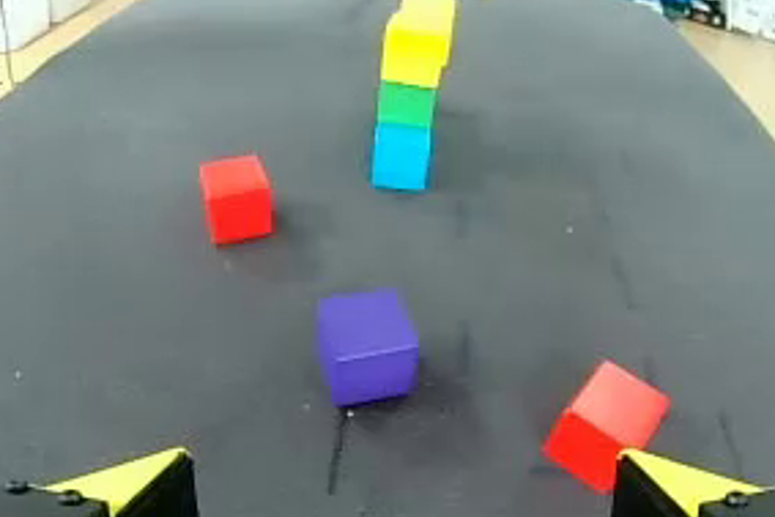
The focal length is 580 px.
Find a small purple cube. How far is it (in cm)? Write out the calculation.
Pixel: (368, 343)
Opposite edges: (359, 294), (377, 399)
Span in the image = sqrt((377 - 359)^2 + (399 - 294)^2) = 107 px
True span: about 3.9 cm
Depth = focal length * true span / span in the image = 580 * 3.9 / 107 = 21.1 cm
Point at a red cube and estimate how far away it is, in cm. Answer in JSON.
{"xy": [617, 411], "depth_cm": 18.3}
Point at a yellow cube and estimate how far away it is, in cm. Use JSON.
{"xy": [417, 36], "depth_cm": 27.6}
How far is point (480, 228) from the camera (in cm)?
30.0
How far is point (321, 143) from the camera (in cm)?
35.1
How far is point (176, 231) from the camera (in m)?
0.274
